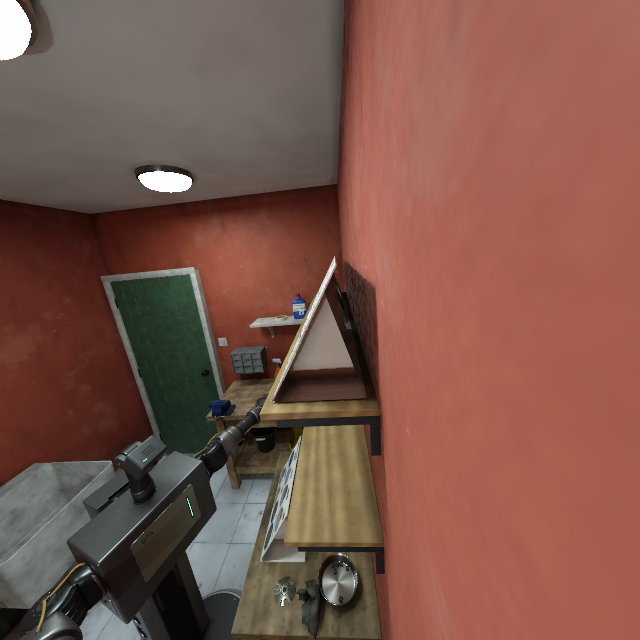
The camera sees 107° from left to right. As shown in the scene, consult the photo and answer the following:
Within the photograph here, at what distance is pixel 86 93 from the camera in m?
0.730

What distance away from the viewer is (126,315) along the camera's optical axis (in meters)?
2.268

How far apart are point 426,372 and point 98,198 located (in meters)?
2.489

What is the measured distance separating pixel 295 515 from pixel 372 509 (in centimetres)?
19.7

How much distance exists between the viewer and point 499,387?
9.9 cm

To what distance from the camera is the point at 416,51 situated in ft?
0.518

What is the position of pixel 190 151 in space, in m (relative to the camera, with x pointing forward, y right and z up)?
(1.161, -0.638, 0.831)

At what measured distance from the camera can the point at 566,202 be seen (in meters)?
0.065

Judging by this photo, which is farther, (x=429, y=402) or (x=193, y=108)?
(x=193, y=108)

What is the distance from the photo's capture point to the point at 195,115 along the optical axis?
2.913 ft

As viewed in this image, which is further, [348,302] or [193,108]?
[348,302]

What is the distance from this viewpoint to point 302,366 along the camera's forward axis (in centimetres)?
54.6

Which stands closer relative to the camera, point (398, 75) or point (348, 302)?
point (398, 75)

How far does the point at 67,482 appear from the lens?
1.635 metres

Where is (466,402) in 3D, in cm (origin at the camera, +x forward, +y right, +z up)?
(12.7, 7.9, -4.4)

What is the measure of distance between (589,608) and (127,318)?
2.940 meters

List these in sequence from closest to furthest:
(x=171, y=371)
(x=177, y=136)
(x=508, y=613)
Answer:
1. (x=508, y=613)
2. (x=177, y=136)
3. (x=171, y=371)

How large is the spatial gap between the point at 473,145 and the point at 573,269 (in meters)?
0.075

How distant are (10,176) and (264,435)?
2.525 m

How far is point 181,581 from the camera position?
1.077 m

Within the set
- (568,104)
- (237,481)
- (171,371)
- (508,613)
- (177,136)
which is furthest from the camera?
(171,371)

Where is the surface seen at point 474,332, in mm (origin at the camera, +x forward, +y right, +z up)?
(114, 75, -6)

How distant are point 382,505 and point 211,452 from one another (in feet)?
2.654
